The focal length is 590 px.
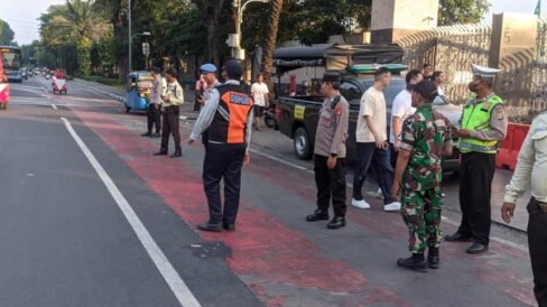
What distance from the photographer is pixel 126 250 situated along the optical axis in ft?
18.7

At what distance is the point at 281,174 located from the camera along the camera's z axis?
10697 mm

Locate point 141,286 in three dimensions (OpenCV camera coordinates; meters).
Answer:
(-1.06, 1.07, 4.75)

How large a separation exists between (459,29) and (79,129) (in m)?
10.9

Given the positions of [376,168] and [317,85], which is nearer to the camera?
[376,168]

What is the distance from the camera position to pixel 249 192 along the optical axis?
29.2ft

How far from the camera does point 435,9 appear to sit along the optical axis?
63.1ft

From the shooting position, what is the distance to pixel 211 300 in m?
4.50

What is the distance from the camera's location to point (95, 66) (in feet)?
262

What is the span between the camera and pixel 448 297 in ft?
15.8

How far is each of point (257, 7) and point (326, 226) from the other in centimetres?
2453

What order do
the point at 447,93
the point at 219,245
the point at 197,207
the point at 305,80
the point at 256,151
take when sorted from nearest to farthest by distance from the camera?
the point at 219,245 < the point at 197,207 < the point at 256,151 < the point at 447,93 < the point at 305,80

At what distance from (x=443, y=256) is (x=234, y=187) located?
234 centimetres

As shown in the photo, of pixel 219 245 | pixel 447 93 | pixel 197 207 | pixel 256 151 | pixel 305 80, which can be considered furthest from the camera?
pixel 305 80

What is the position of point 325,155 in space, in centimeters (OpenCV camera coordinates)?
(62, 2, 701)

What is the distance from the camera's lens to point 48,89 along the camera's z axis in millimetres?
43108

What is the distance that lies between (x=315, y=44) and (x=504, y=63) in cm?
1609

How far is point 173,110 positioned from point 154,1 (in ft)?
129

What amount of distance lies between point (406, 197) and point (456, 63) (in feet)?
40.2

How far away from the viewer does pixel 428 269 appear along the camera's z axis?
18.1ft

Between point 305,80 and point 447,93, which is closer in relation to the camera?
point 447,93

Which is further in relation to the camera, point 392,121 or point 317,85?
point 317,85

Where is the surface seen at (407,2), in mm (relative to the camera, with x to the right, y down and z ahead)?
(4200, -4723, 18614)
